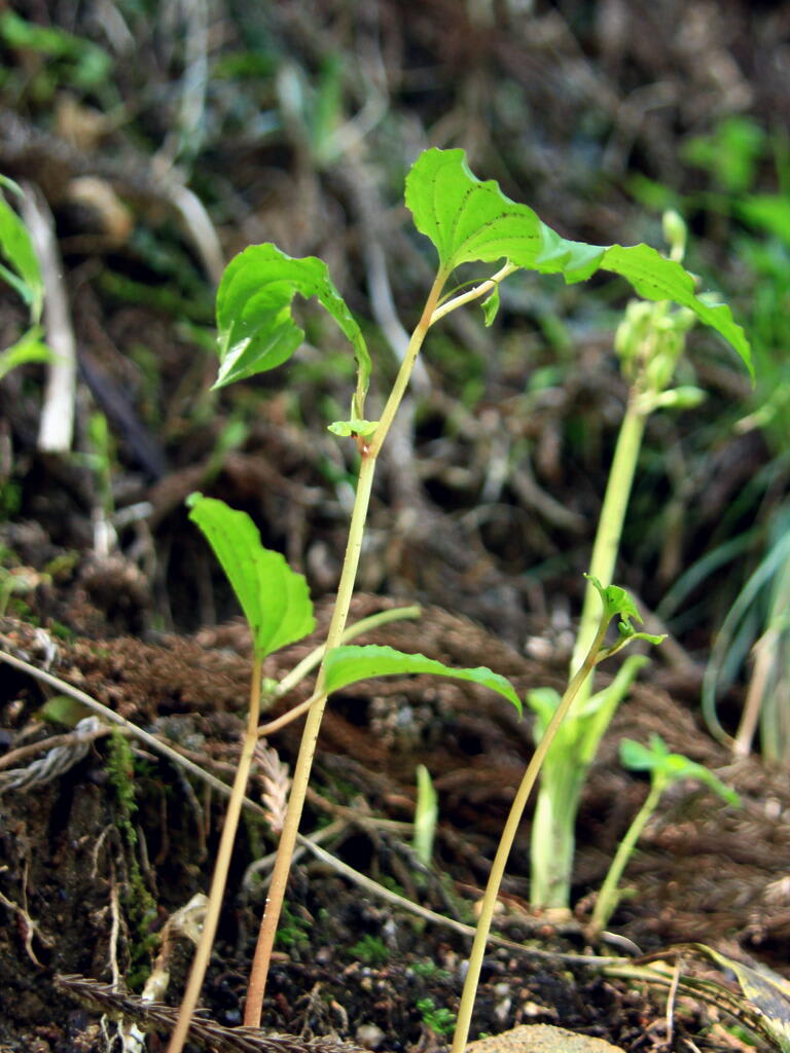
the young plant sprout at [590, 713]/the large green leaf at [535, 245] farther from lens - the young plant sprout
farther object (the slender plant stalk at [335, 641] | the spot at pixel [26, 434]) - the spot at pixel [26, 434]
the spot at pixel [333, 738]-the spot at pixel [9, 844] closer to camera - the spot at pixel [9, 844]
